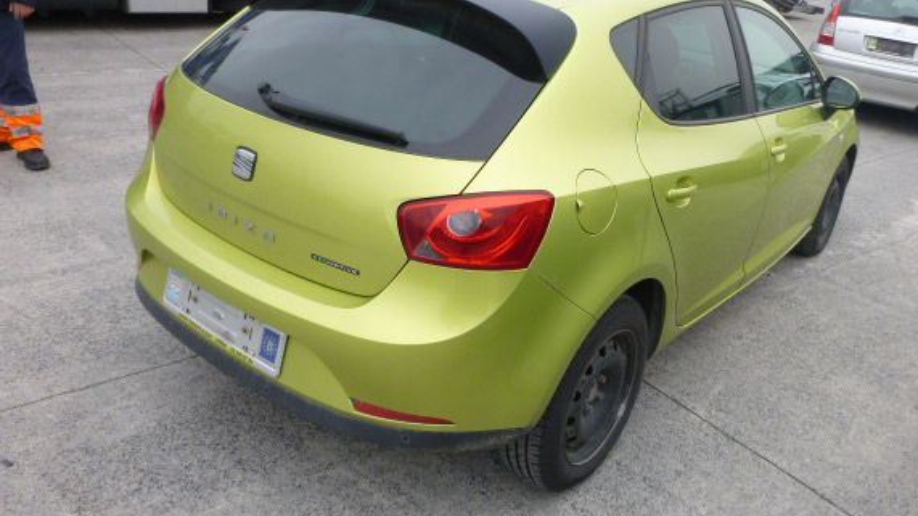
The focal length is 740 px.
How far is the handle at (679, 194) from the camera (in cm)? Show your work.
Edges: (665, 199), (696, 190)
Physical span ≈ 9.5 cm
Span in the image = √((696 − 665)² + (199 − 190)²) = 32 px
Depth = focal length × physical span / span in the image = 740 × 9.5 / 32 = 219.7 cm
